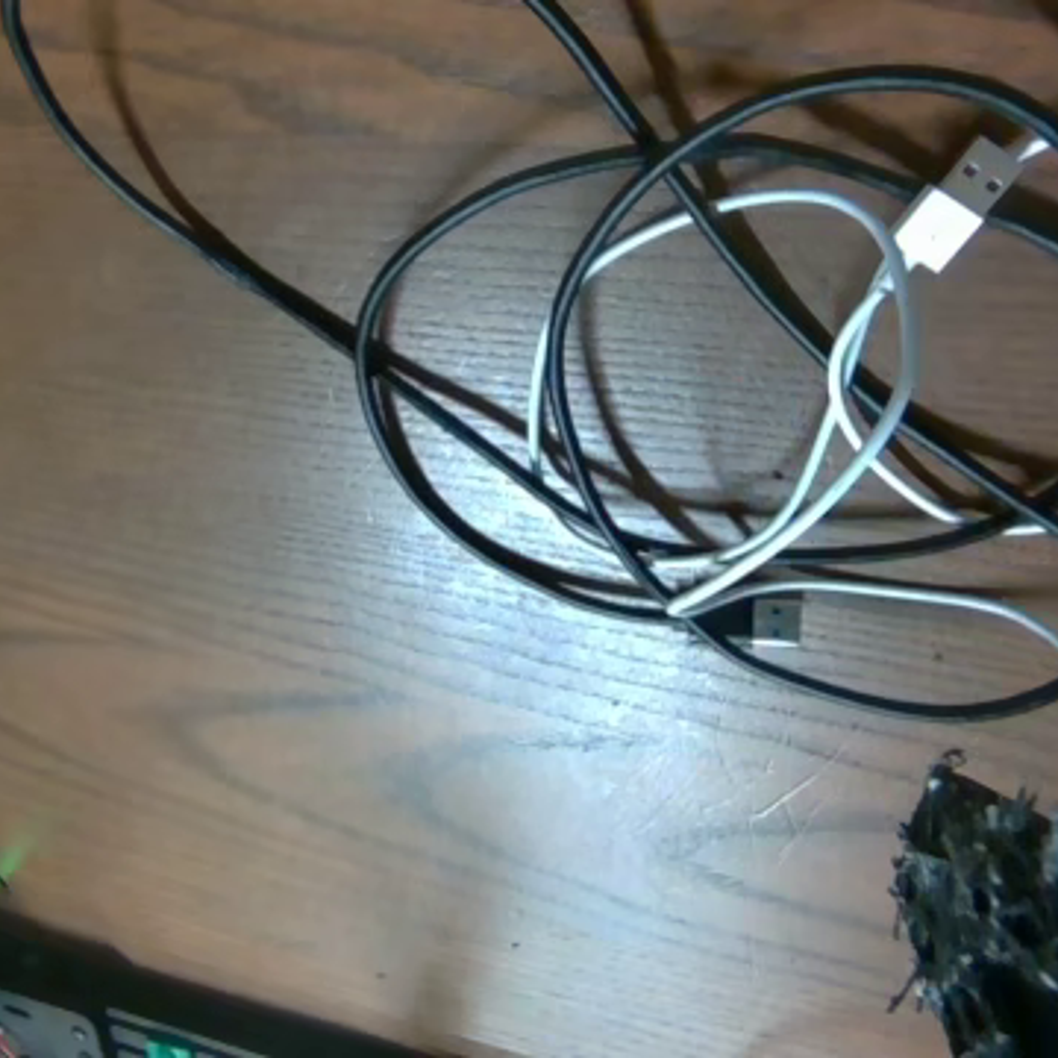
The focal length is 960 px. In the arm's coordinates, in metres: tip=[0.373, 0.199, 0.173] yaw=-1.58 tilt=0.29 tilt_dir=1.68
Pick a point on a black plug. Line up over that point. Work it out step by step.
Black plug: pixel (765, 615)
Where the gripper would land: (608, 362)
Error right in the image ≈ 0.050 m
Error up in the image ≈ -0.067 m
Image right, in the arm's axes = (cos(yaw), sin(yaw)) = (cos(-1.58), sin(-1.58)) = (-0.009, -1.000)
Image up, in the arm's axes = (-sin(yaw), cos(yaw)) = (1.000, -0.009)
Move = error right × image right + error up × image up = 0.050 × (-0.009, -1.000) + (-0.067) × (1.000, -0.009) = (-0.067, -0.049) m
New position = tip + move = (0.373, 0.199) + (-0.067, -0.049) = (0.306, 0.150) m
Length of the move = √((-0.067)² + (-0.049)²) = 0.083 m
Lined up before moving (within 0.02 m)? 0.083 ≥ 0.02, so no
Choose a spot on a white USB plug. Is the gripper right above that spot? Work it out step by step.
White USB plug: pixel (974, 192)
Where the gripper would land: (608, 362)
Error right in the image ≈ 0.074 m
Error up in the image ≈ 0.048 m
Image right, in the arm's axes = (cos(yaw), sin(yaw)) = (cos(-1.58), sin(-1.58)) = (-0.009, -1.000)
Image up, in the arm's axes = (-sin(yaw), cos(yaw)) = (1.000, -0.009)
Move = error right × image right + error up × image up = 0.074 × (-0.009, -1.000) + 0.048 × (1.000, -0.009) = (0.047, -0.074) m
New position = tip + move = (0.373, 0.199) + (0.047, -0.074) = (0.420, 0.125) m
Length of the move = √(0.047² + (-0.074)²) = 0.088 m
Lined up (within 0.02 m)? 0.088 ≥ 0.02, so no
